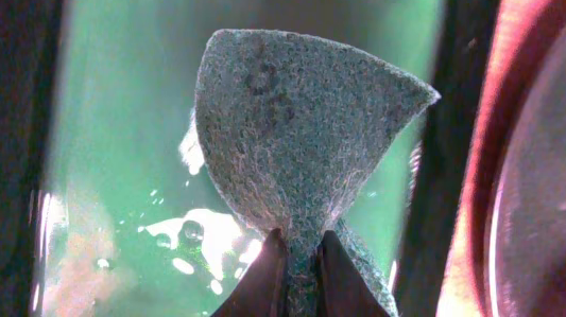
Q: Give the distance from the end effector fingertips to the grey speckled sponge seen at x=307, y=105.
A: 4.0 centimetres
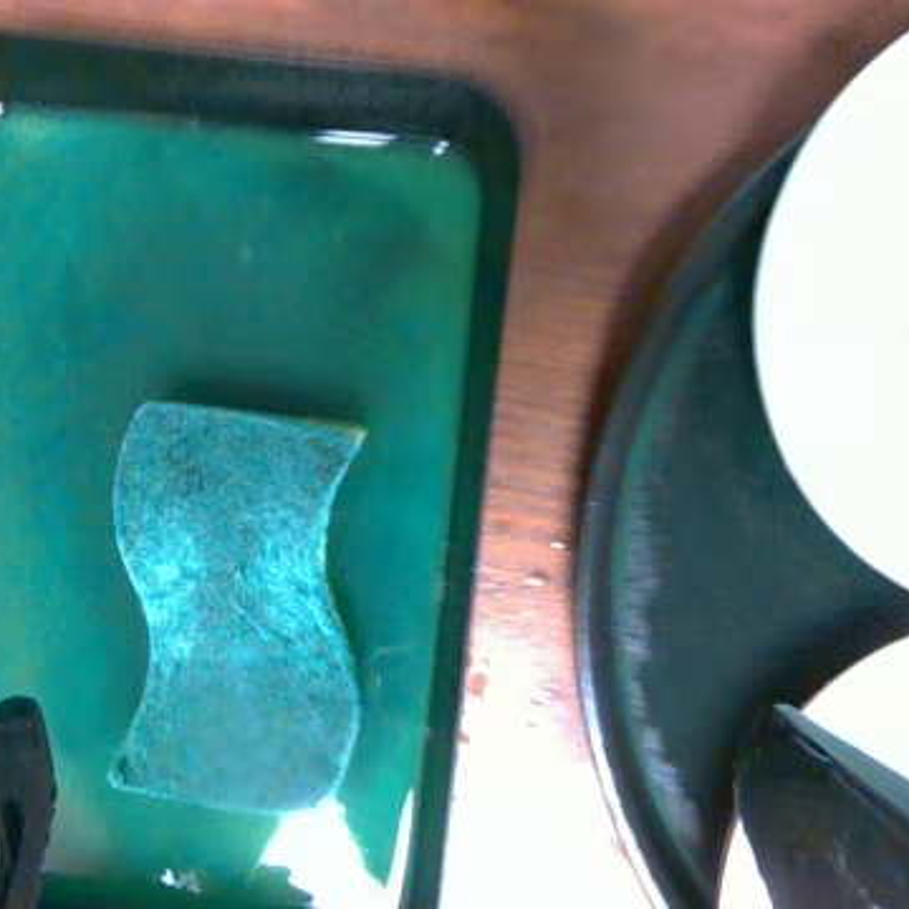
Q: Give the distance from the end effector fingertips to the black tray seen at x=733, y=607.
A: 20.1 centimetres
